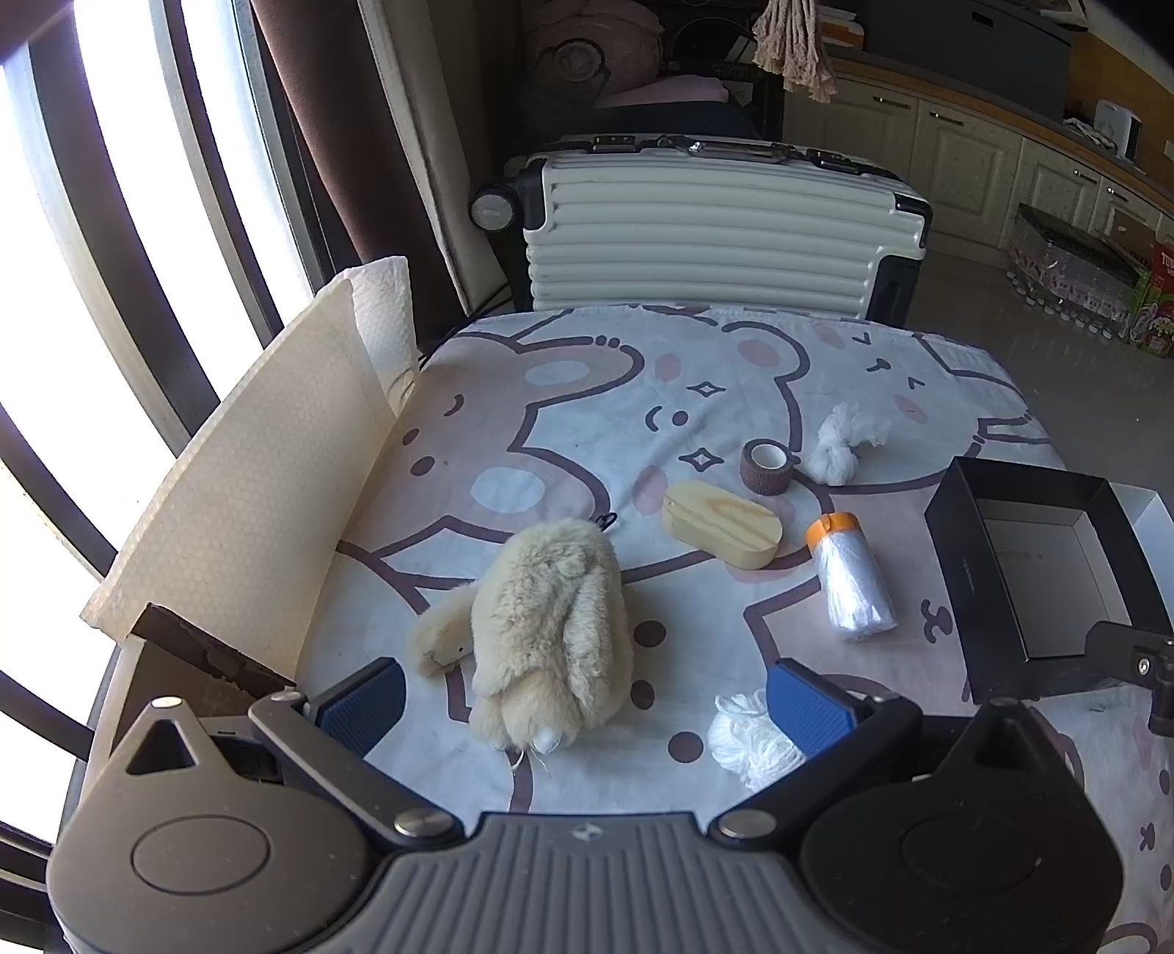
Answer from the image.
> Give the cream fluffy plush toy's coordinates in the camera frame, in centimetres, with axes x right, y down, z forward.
(-2.4, 4.8, 30.1)
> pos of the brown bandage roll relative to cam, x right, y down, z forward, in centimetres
(14.8, -6.0, 44.0)
